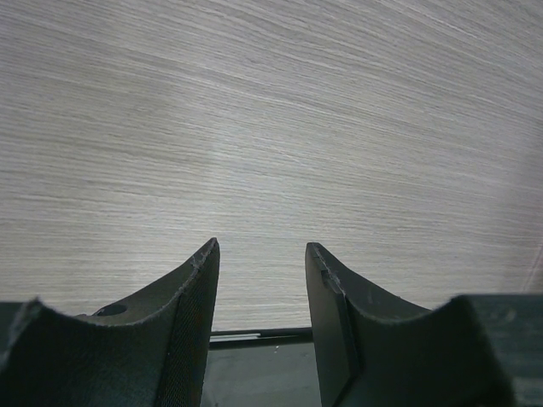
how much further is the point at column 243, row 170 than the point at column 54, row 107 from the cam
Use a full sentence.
The point at column 243, row 170 is more remote from the camera than the point at column 54, row 107 by 0.064 metres.

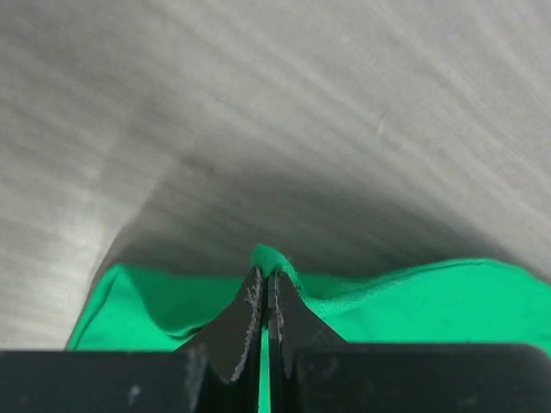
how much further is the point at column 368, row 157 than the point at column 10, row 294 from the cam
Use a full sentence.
The point at column 368, row 157 is more remote from the camera than the point at column 10, row 294 by 0.049 metres.

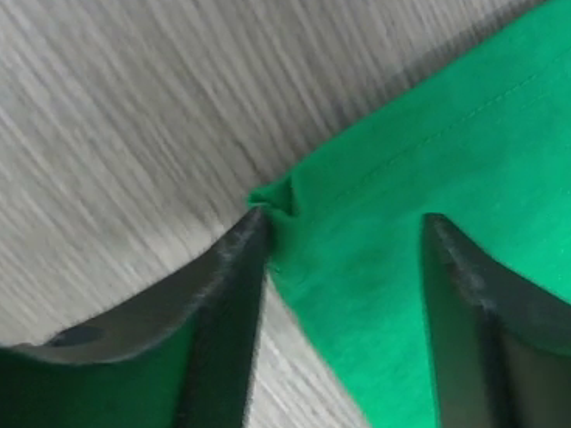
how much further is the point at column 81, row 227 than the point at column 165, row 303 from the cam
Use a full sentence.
The point at column 81, row 227 is more remote from the camera than the point at column 165, row 303 by 0.060 metres.

